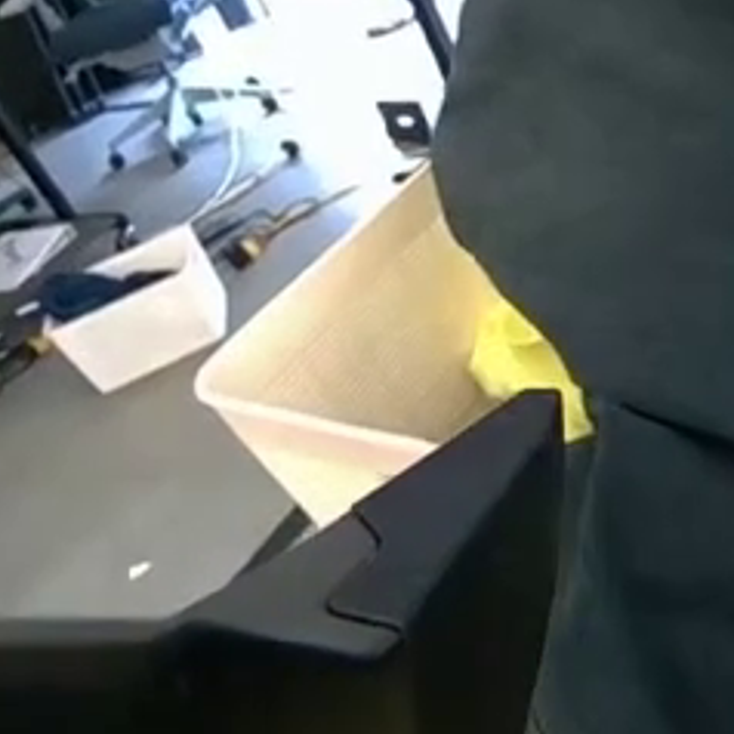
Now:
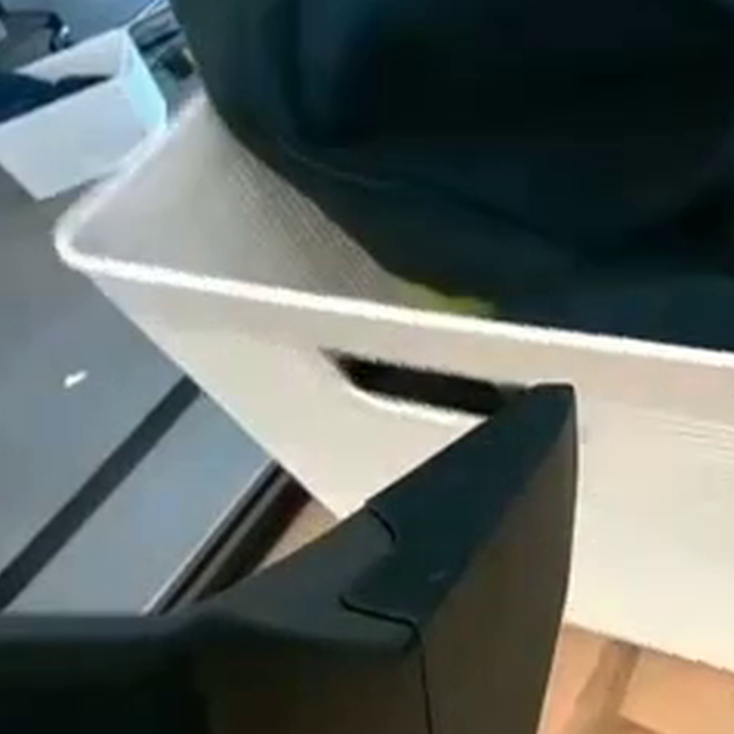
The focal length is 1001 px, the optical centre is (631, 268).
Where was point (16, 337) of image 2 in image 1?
[82, 530]
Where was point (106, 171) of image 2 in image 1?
[171, 359]
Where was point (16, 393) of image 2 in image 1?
[81, 587]
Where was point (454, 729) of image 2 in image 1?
on the gripper
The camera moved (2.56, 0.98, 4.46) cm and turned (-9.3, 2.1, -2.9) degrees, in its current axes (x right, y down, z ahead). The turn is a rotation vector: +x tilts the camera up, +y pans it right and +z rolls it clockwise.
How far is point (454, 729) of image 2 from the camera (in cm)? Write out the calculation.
In image 1: it moves with the camera, so can't triangulate
Depth by eye: about 6.6 cm
